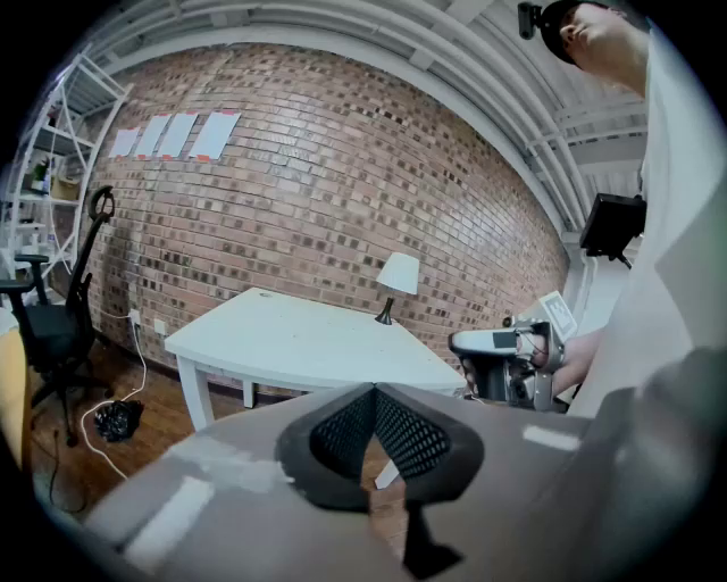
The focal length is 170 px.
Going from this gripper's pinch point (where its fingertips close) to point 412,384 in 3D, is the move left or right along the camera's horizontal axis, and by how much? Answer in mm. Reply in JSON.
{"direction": "right", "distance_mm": 100}

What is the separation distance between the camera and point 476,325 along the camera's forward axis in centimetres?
130.9

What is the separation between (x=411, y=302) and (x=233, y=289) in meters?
1.02

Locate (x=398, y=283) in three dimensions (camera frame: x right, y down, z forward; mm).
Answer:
(130, -60, 790)

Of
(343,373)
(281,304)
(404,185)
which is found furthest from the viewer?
(404,185)

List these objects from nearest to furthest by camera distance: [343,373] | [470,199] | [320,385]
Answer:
[320,385] < [343,373] < [470,199]

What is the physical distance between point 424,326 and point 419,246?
1.765 feet

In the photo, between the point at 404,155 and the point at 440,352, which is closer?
the point at 404,155

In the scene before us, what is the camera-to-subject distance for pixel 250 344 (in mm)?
350

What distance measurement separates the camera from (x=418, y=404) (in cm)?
7.8

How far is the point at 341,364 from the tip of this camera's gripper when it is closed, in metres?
0.33

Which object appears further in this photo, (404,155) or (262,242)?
(404,155)

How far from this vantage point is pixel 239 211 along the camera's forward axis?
2.264 ft

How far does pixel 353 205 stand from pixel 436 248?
578mm

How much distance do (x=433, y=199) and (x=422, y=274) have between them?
0.49 m

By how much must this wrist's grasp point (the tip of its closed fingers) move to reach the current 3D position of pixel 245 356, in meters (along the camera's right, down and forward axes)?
(-0.270, 0.073, 0.198)

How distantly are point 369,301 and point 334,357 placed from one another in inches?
23.06

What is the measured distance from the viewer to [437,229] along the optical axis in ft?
3.35

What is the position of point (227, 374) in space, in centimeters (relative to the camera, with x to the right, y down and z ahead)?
(-30.0, 16.5, 28.5)

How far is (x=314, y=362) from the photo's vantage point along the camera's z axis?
0.38 meters

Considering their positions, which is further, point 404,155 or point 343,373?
point 404,155

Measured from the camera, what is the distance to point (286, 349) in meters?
0.39

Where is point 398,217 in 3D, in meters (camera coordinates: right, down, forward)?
(0.162, -0.454, 0.933)

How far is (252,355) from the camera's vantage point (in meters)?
0.32

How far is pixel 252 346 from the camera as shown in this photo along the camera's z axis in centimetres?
35.1

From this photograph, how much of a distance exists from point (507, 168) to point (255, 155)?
1.95 meters

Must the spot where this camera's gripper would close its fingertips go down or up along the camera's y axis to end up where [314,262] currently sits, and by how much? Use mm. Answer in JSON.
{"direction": "up", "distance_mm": 232}
